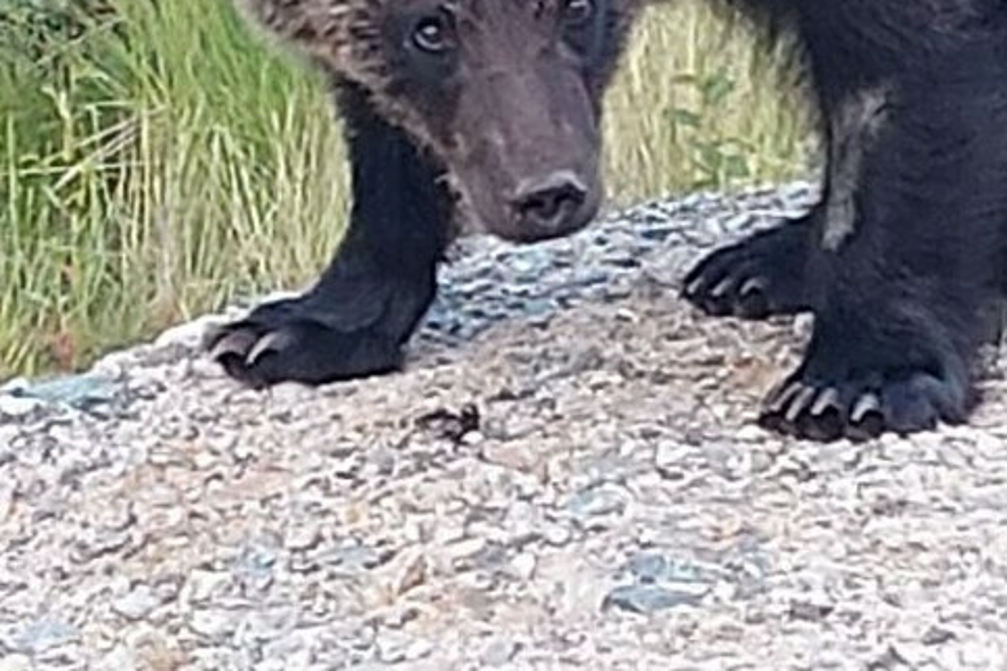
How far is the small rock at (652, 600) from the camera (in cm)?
464.8
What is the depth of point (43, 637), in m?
4.891
